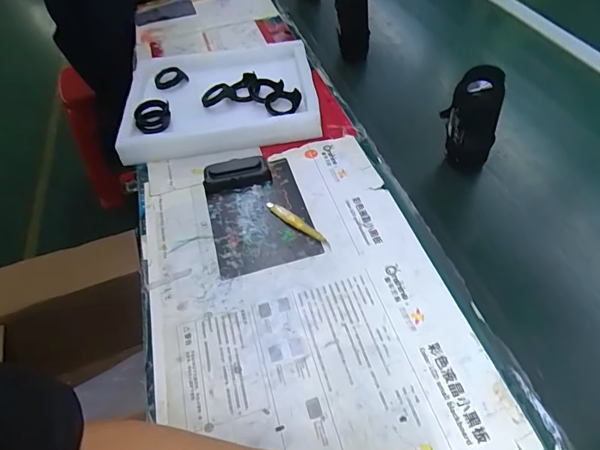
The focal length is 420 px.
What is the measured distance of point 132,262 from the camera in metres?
1.143

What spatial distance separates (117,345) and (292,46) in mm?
1003

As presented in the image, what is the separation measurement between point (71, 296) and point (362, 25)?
1.028 metres

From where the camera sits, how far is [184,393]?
0.471 meters

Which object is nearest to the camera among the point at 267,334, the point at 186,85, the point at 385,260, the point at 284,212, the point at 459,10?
the point at 267,334

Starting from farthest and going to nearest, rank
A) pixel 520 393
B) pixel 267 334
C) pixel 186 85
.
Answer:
pixel 186 85
pixel 267 334
pixel 520 393

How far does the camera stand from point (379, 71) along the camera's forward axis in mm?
875

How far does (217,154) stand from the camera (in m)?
0.738

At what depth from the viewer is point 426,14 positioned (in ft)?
3.781

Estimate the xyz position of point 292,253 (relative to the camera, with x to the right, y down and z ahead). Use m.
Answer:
(-0.011, 0.040, 0.594)

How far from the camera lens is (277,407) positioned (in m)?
0.450

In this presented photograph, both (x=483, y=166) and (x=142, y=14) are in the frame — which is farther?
(x=142, y=14)

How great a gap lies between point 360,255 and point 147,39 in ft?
3.028

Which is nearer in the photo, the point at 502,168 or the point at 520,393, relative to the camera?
the point at 520,393

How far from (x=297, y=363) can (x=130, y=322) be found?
3.033 feet

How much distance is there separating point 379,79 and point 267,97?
0.255 metres

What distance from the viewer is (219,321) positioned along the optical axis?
0.528 metres

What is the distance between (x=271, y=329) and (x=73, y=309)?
92.0 cm

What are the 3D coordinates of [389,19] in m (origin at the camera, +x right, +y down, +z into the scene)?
(0.212, -0.486, 0.992)

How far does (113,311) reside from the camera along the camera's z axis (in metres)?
1.214

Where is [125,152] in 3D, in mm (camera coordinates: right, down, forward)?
(-301, -126, 724)

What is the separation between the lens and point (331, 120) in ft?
2.594

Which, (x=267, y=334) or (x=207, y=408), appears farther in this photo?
(x=267, y=334)
